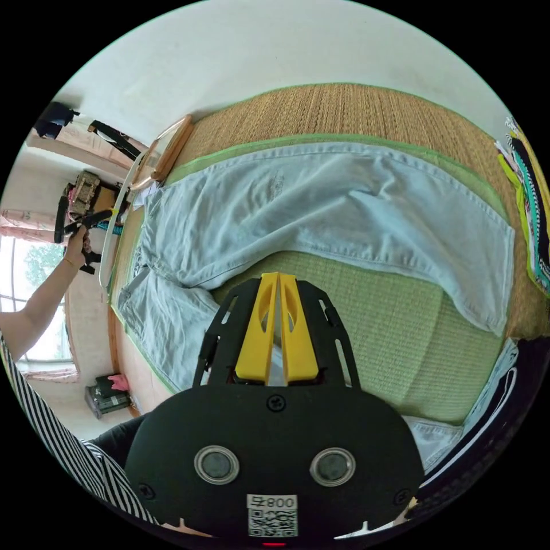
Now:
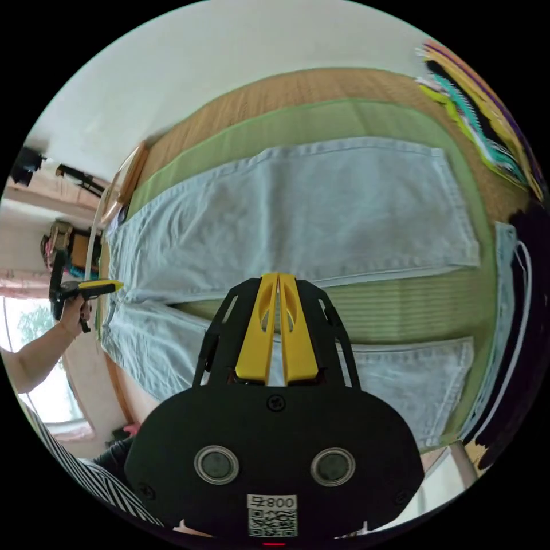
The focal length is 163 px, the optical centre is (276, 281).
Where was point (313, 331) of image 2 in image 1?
on the gripper
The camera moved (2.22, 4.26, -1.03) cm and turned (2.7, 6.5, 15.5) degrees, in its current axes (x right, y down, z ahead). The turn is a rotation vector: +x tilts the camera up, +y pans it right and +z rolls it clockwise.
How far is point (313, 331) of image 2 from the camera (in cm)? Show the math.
Same point in image 1: it moves with the camera, so can't triangulate
Estimated depth: about 7.7 cm
